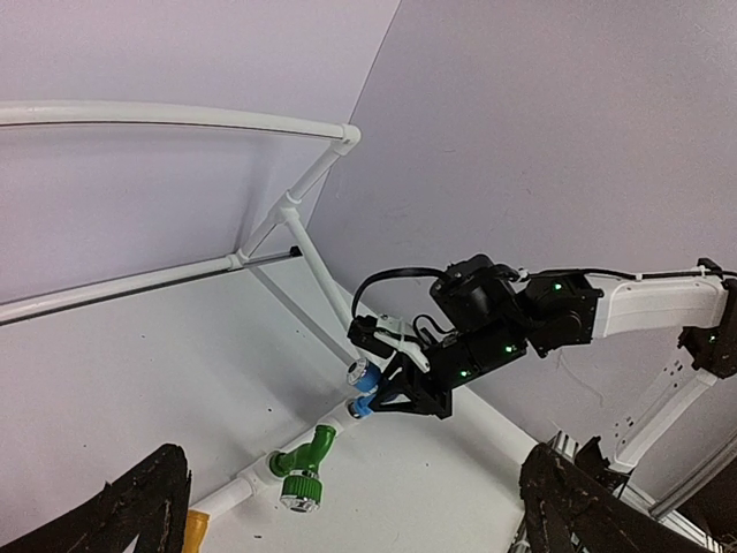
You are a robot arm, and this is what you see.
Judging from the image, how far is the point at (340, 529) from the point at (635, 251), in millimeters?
They're about 619mm apart.
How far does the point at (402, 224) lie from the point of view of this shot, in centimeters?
Roughly 81.5cm from the viewpoint.
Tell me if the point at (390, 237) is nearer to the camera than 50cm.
no
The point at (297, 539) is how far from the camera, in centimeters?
Looks like 37.3cm.
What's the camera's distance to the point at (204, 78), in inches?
About 20.7in from the camera.
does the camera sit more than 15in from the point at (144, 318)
yes
